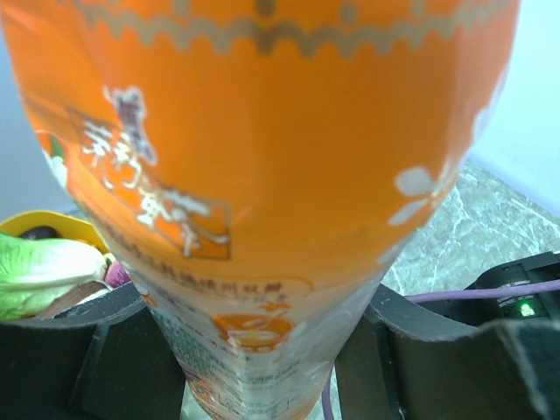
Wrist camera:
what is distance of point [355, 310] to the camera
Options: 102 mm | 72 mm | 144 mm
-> 72 mm
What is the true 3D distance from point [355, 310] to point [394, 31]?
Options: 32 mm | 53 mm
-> 53 mm
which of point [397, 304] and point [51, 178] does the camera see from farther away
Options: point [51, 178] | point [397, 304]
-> point [51, 178]
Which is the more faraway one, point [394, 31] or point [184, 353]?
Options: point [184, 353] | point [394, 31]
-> point [184, 353]
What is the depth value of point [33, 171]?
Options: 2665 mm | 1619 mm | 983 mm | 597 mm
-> 597 mm
